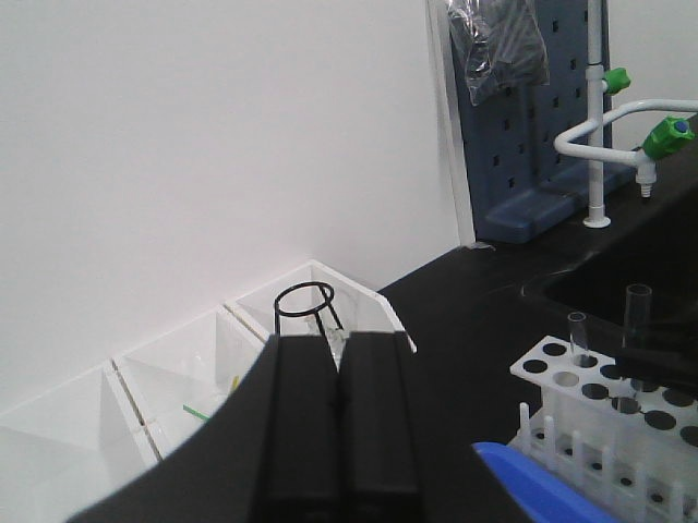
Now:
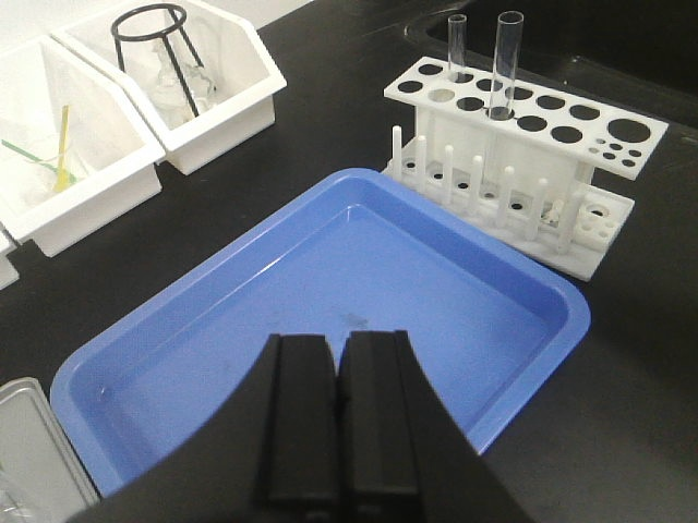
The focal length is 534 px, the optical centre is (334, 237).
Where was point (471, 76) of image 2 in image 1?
[595, 360]
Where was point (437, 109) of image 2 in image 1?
[563, 393]
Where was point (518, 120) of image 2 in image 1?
[645, 415]
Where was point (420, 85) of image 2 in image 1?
[544, 365]
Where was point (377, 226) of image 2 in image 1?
hidden
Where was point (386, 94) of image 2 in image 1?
[512, 371]
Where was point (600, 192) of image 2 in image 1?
out of view
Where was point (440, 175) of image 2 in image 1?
[570, 452]
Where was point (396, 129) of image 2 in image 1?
[523, 405]
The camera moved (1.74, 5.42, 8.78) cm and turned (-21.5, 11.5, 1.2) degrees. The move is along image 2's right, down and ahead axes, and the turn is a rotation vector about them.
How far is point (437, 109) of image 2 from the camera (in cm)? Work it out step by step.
In image 1: (563, 393)
Lens distortion: small
With the camera's turn undone = (563, 393) rotated by (21.5, -11.5, -1.2) degrees = (439, 181)
Parallax in y = 181 - 109 = 72 px
Pixels from centre = 181 - 237 = -56 px
Depth = (focal length * move down - pixels from centre * move ahead) / parallax = (534 * 5.42 - (-56) * 8.78) / 72 = (2894.28 - (-491.68)) / 72 = 3385.96 / 72 = 47.0 cm
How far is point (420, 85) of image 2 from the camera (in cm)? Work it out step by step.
In image 1: (544, 365)
Lens distortion: small
With the camera's turn undone = (544, 365) rotated by (21.5, -11.5, -1.2) degrees = (425, 157)
Parallax in y = 157 - 85 = 72 px
Pixels from centre = 157 - 237 = -80 px
Depth = (focal length * move down - pixels from centre * move ahead) / parallax = (534 * 5.42 - (-80) * 8.78) / 72 = (2894.28 - (-702.4)) / 72 = 3596.68 / 72 = 50.0 cm
